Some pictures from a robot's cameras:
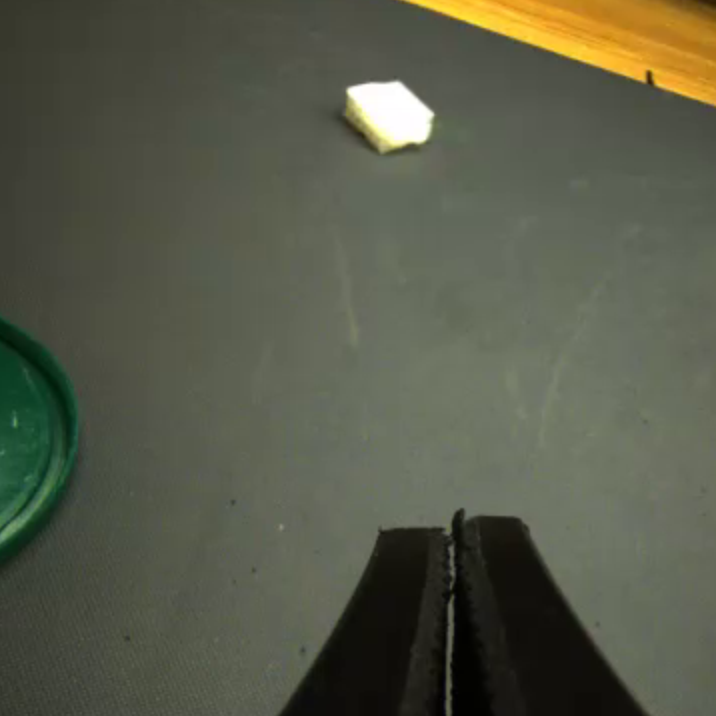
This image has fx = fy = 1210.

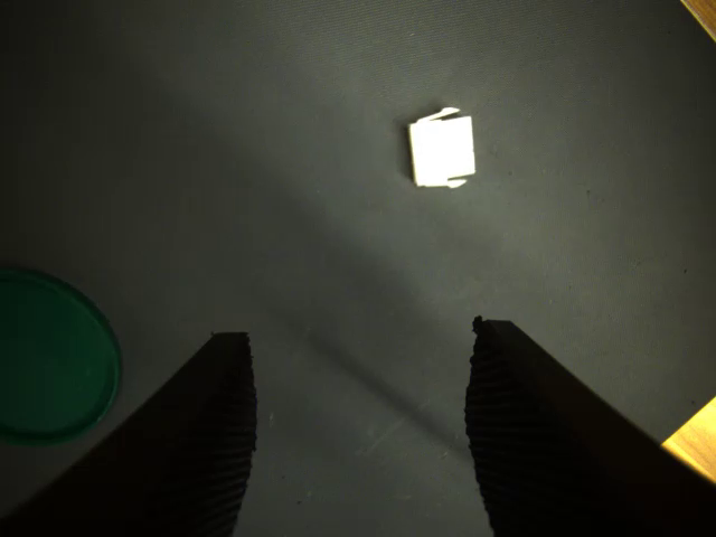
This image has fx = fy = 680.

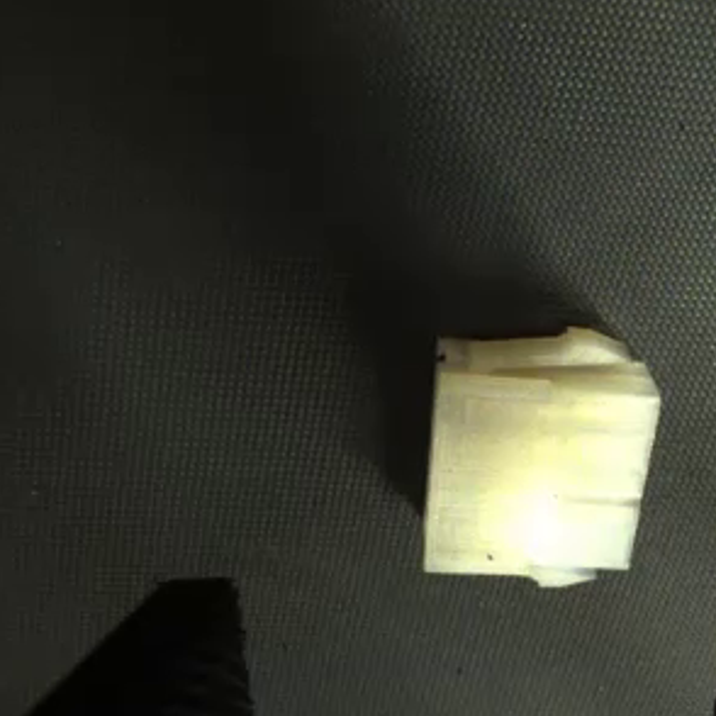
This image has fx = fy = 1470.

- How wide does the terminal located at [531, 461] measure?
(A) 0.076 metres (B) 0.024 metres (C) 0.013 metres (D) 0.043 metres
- (B) 0.024 metres
